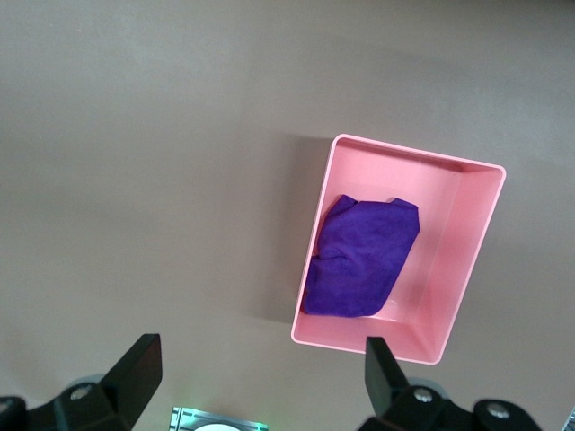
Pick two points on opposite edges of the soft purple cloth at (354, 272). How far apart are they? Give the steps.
Real size ≈ 21.8 cm
Endpoints: (340, 315), (380, 202)
Apparent size = √((380 - 340)² + (315 - 202)²) = 120 px
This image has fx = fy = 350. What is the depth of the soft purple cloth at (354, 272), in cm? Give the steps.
Depth = focal length · real size / apparent size = 350 · 21.8 / 120 = 63.6 cm
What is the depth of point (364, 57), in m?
0.527
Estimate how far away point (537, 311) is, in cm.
63.6
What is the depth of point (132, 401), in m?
0.122
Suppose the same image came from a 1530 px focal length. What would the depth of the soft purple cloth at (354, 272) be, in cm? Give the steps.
Depth = focal length · real size / apparent size = 1530 · 21.8 / 120 = 277.9 cm
